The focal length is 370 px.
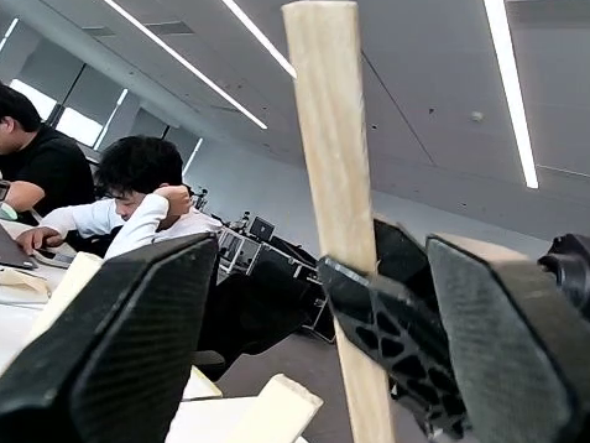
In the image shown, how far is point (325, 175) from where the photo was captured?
12.1 cm

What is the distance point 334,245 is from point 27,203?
1.456m

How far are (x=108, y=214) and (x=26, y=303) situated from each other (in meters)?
0.580

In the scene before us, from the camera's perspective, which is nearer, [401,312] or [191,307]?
[191,307]

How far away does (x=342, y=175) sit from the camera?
12.0 centimetres

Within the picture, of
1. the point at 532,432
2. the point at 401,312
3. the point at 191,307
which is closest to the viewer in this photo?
the point at 532,432

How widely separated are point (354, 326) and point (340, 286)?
0.054 ft

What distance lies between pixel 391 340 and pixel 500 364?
7.5cm

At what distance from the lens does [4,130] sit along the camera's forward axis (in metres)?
1.416

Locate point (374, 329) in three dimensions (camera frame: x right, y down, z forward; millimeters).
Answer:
(29, 39, 134)

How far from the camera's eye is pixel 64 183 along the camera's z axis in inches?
57.20

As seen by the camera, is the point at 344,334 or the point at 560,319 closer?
the point at 560,319

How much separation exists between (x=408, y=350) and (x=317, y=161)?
0.248ft

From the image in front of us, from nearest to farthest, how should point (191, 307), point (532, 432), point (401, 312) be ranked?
point (532, 432)
point (191, 307)
point (401, 312)

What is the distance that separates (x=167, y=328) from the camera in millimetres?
73

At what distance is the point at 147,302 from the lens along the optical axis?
6.6 cm

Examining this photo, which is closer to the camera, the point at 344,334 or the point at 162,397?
the point at 162,397

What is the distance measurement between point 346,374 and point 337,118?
100 millimetres

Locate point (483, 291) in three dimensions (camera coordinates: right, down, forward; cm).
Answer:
(3.4, 1.3, 6.7)

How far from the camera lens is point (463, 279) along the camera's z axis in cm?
7.5

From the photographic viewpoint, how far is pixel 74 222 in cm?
125.2

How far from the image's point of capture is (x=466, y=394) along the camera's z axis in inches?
3.01

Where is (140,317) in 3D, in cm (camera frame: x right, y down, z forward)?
(-2.5, 1.6, 6.3)
